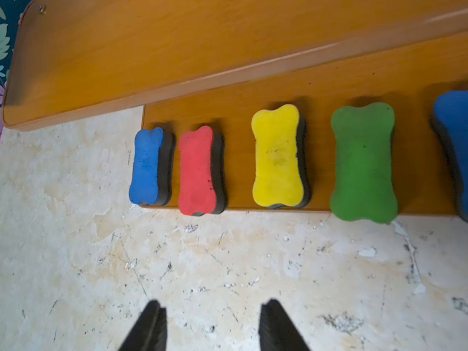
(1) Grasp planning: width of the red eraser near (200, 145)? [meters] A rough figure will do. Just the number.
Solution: 0.04
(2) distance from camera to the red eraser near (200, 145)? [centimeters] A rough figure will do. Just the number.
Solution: 25
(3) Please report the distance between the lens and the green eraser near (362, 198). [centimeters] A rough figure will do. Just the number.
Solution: 17
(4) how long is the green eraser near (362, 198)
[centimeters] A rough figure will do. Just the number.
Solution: 7
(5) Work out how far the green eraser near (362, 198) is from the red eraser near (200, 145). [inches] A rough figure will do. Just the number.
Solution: 5
